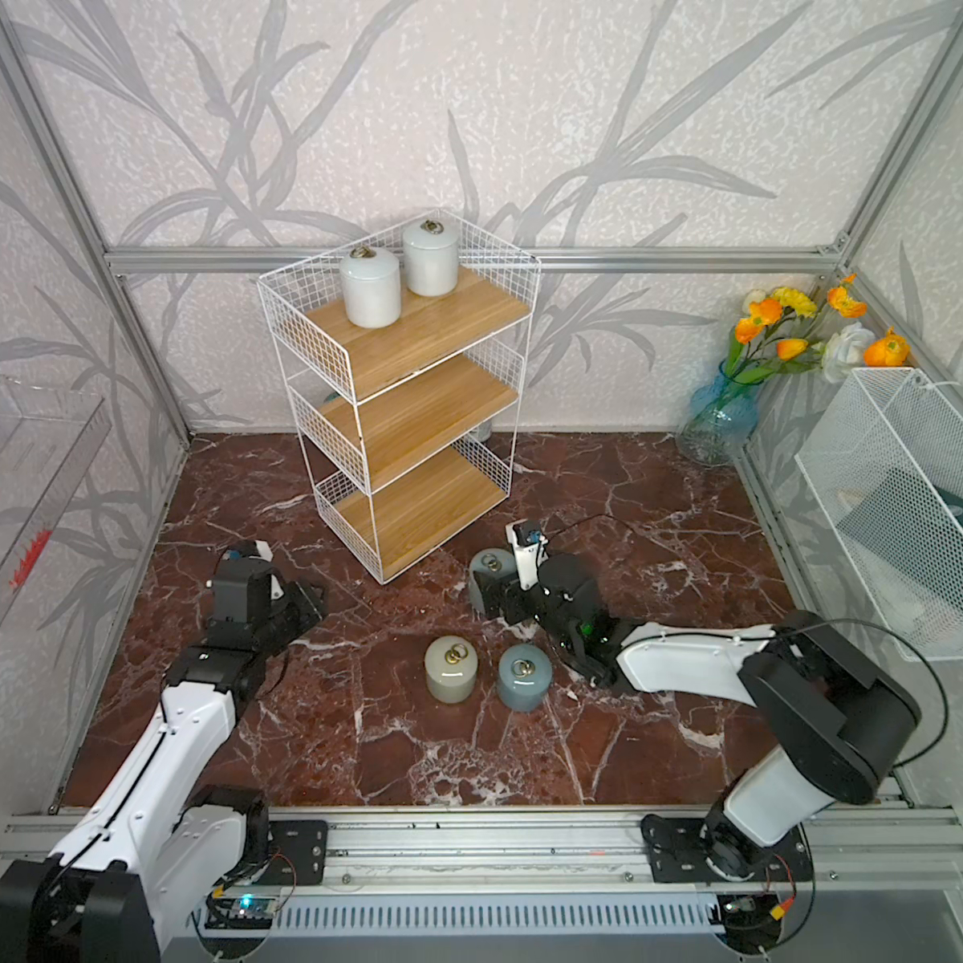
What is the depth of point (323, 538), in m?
1.060
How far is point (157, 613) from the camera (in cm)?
97.2
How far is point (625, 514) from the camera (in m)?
1.106
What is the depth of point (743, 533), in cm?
107.9
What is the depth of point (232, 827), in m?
0.619
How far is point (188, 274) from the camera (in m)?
1.000
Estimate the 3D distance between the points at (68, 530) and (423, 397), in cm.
59.0
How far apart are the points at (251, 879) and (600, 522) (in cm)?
76.4
